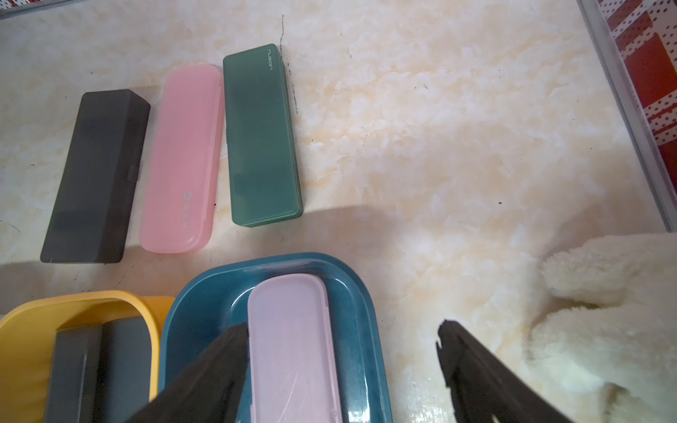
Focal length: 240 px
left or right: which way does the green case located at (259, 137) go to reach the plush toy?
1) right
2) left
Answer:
1) right
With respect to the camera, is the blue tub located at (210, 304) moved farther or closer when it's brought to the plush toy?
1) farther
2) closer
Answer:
2) closer
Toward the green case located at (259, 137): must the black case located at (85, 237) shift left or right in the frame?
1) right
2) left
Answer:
1) right
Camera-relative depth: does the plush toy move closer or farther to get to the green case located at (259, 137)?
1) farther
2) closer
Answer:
1) farther
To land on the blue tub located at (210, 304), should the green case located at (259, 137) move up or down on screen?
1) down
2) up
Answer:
1) down
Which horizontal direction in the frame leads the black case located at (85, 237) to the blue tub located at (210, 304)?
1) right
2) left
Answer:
1) right
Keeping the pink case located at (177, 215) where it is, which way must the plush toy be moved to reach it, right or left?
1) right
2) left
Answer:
2) left
